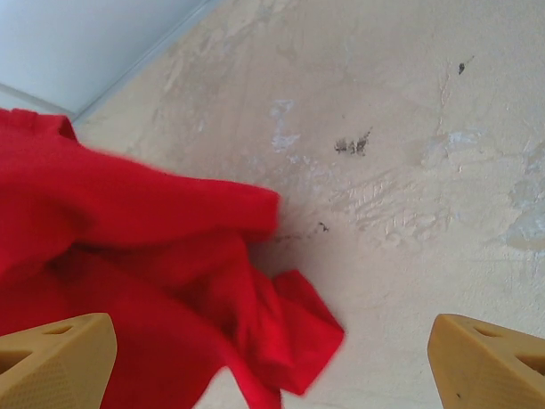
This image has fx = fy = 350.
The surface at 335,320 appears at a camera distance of 11.2 inches.
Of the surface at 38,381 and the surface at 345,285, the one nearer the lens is the surface at 38,381.
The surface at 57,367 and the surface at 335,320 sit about 9.5 inches from each other.
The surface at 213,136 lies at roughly 16.0 inches from the camera.
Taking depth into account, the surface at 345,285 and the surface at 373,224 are 2.1 inches apart.
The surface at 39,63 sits 23.4 inches from the camera.
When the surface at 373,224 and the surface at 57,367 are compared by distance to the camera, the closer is the surface at 57,367.
